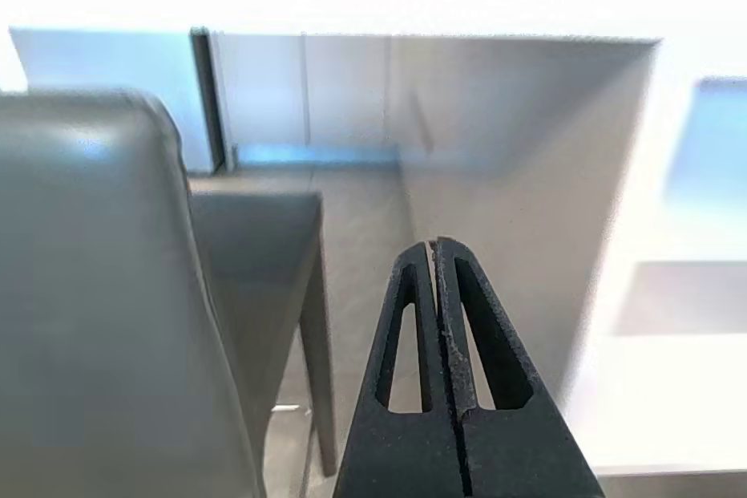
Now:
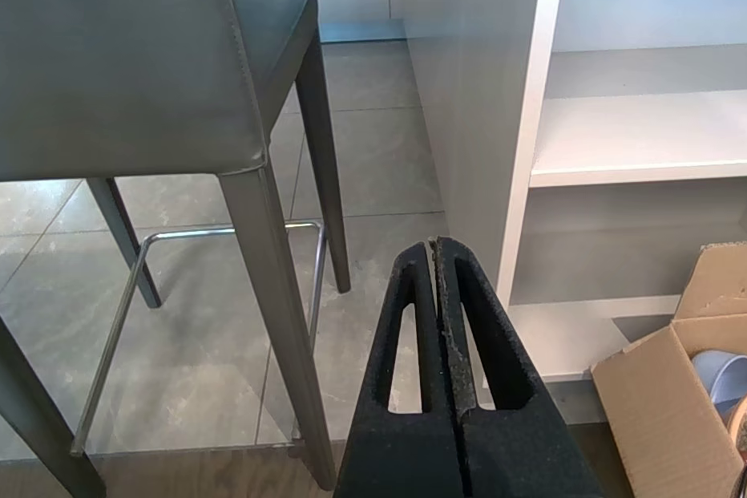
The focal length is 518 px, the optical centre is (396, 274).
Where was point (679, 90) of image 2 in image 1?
[709, 322]
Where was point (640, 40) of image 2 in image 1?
[658, 248]
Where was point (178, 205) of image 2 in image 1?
hidden
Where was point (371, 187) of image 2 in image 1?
[363, 336]
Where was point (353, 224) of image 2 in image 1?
[342, 381]
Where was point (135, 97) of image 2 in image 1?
[102, 451]
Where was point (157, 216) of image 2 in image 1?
hidden
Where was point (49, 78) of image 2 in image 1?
out of view
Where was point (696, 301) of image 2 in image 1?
out of view
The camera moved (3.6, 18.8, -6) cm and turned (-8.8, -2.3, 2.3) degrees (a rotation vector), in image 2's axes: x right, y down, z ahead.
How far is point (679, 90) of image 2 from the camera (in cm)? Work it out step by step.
Match in image 1: (709, 322)
Lens distortion: small
Corrected for the turn = (709, 322) rotated by (8.8, 2.3, -2.3) degrees = (738, 229)
Disparity in y = 229 − 90 = 139 px
Pixels from centre = 229 − 274 = -45 px
Depth = (focal length × move down − pixels from centre × move ahead) / disparity = (518 × 18.8 − (-45) × (-6)) / 139 = (9738.4 − 270) / 139 = 9468.4 / 139 = 68.1 cm
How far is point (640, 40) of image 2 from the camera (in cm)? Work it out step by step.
Match in image 1: (658, 248)
Lens distortion: small
Corrected for the turn = (658, 248) rotated by (8.8, 2.3, -2.3) degrees = (688, 154)
Disparity in y = 154 − 40 = 114 px
Pixels from centre = 154 − 274 = -120 px
Depth = (focal length × move down − pixels from centre × move ahead) / disparity = (518 × 18.8 − (-120) × (-6)) / 114 = (9738.4 − 720) / 114 = 9018.4 / 114 = 79.1 cm
